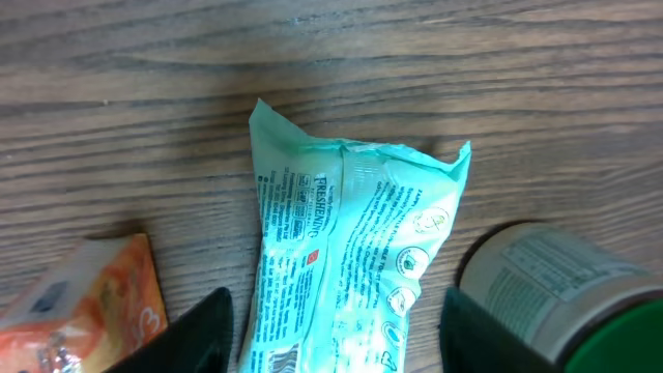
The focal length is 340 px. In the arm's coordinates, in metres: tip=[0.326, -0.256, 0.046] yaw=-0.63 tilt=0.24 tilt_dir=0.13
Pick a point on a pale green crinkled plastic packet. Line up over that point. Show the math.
Pale green crinkled plastic packet: pixel (357, 197)
Where the gripper would land: (316, 259)
Error right in the image ≈ 0.013 m
Error up in the image ≈ 0.024 m
Image right, in the arm's axes = (cos(yaw), sin(yaw)) = (cos(-0.63), sin(-0.63)) = (0.808, -0.589)
Image up, in the arm's axes = (-sin(yaw), cos(yaw)) = (0.589, 0.808)
Move = error right · image right + error up · image up = 0.013 · (0.808, -0.589) + 0.024 · (0.589, 0.808) = (0.025, 0.012) m
New position = tip + move = (0.326, -0.256) + (0.025, 0.012) = (0.351, -0.244) m
Length of the move = √(0.025² + 0.012²) = 0.028 m
Lined up before moving (within 0.02 m)? 0.028 ≥ 0.02, so no
